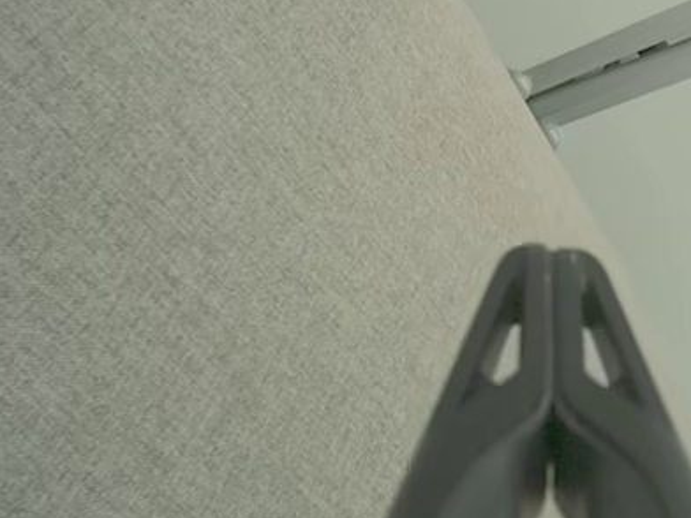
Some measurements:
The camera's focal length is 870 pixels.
[request] What is the distance between the camera and pixel (409, 288) in cm?
[reply] Estimated at 30.7 centimeters.
[request] What's the depth to pixel (282, 50) in cm?
[reply] Maybe 28.9 centimeters.
[request] I want to know how far pixel (325, 457) is from the camera. Measure in cm.
[reply] Looks like 25.2 centimeters.
[request] Looking at this photo, what's the depth of pixel (316, 413) in cm?
[reply] I'd estimate 25.4 centimeters.
[request] Checking: how far is pixel (325, 457) from pixel (316, 413) in cm?
[reply] Close to 1.3 centimeters.
[request] How much distance separates the camera from pixel (32, 318) in cm?
[reply] Depth: 19.9 centimeters.
[request] From the camera, how far is pixel (254, 180) in cm?
[reply] 26.0 centimeters, roughly.
[request] Does the gap between the lens and pixel (36, 57) exceed 10 centimeters? Write 1 for yes and 0 for no.
[reply] 1
